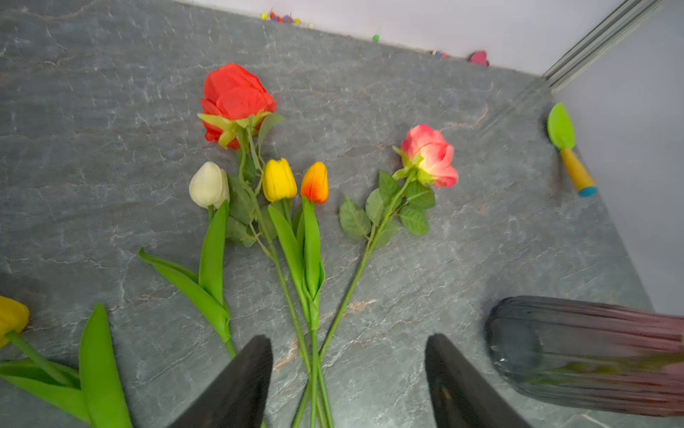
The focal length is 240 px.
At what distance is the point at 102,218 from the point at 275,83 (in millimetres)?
249

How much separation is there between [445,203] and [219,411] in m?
0.347

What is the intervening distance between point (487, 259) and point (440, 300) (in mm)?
100

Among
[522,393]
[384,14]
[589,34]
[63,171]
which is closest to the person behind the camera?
[63,171]

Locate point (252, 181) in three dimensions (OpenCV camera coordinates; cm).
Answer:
(-10.2, -3.1, 26.3)

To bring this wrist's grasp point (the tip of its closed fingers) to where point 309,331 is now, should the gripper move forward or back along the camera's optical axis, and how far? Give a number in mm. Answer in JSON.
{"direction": "forward", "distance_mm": 146}

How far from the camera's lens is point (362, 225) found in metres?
0.292

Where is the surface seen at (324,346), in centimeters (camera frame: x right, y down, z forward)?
(-2.1, 12.9, 24.4)

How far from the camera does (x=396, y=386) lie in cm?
25.4

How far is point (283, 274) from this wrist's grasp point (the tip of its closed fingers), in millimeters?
177

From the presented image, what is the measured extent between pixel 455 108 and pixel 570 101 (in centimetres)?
34.5

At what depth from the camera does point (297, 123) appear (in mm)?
329

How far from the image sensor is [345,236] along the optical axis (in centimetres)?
29.4

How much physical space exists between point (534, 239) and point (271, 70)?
0.470 metres

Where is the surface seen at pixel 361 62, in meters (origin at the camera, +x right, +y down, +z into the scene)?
(0.028, -0.234, 0.404)

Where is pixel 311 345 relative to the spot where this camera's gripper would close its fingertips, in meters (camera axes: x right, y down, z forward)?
(-0.033, 0.071, 0.137)

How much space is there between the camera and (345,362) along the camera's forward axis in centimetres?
24.8

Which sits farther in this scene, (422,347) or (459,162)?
(459,162)

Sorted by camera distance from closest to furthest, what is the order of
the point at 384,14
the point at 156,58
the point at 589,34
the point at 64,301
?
1. the point at 64,301
2. the point at 156,58
3. the point at 384,14
4. the point at 589,34

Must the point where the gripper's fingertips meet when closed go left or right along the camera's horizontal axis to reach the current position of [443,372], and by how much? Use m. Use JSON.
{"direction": "right", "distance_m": 0.030}

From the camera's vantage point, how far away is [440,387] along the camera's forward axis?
0.076 m

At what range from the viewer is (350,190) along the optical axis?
31.7 cm

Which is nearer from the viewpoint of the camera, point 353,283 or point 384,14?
point 353,283

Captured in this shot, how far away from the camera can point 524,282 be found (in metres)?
0.346

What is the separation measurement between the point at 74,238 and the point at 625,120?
85.2 cm

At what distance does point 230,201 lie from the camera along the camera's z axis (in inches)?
9.97
